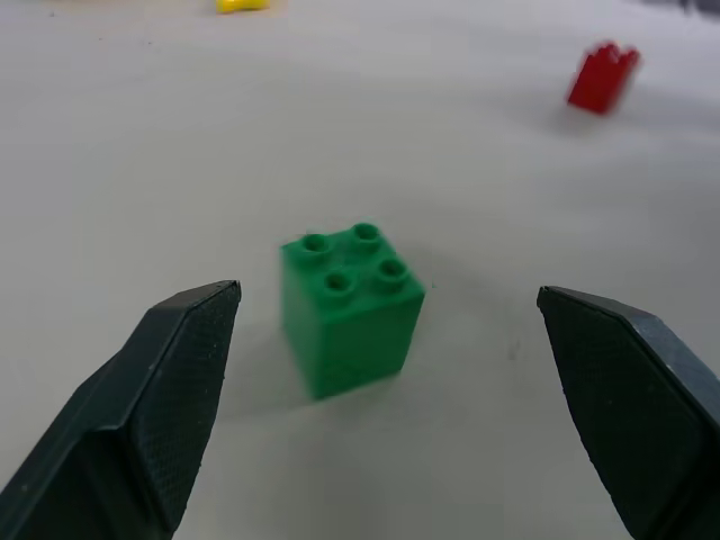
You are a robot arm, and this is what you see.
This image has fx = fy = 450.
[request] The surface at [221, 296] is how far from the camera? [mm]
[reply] 90 mm
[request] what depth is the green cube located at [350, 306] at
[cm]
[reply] 11.2 cm
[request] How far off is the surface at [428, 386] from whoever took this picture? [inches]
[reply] 5.1 in
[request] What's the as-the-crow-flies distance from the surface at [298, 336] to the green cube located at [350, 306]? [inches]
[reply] 1.0 in
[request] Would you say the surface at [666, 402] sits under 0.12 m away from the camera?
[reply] yes
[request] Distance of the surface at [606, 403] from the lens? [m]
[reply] 0.075 m
